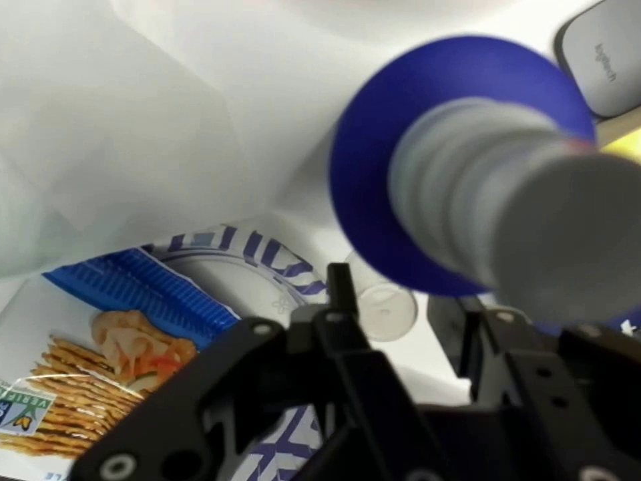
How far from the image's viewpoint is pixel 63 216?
17.9cm

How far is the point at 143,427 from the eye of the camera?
8.6 centimetres

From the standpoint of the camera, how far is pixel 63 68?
19.4cm

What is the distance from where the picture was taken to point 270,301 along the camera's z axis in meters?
0.248

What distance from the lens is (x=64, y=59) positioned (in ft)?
0.642

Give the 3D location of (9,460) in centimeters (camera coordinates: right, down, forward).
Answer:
(-11.9, 8.5, 18.3)

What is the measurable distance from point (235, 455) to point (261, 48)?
171 mm

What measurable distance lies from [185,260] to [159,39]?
103 millimetres

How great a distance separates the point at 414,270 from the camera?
0.099 metres

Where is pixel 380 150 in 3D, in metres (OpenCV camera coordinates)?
(0.011, -0.017, 0.091)

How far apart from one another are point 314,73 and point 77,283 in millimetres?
133

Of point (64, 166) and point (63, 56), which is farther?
point (63, 56)

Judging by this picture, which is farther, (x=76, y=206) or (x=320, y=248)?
(x=320, y=248)

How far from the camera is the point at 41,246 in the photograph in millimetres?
189

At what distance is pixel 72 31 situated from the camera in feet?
0.663

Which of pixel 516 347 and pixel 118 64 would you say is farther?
pixel 118 64

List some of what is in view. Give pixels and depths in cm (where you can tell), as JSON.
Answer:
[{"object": "blue shoulder", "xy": [364, 168], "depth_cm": 9.3}, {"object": "clear lid", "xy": [386, 312]}, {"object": "blue snack bag", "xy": [89, 375], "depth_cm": 18.7}]

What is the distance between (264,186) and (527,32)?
130 millimetres
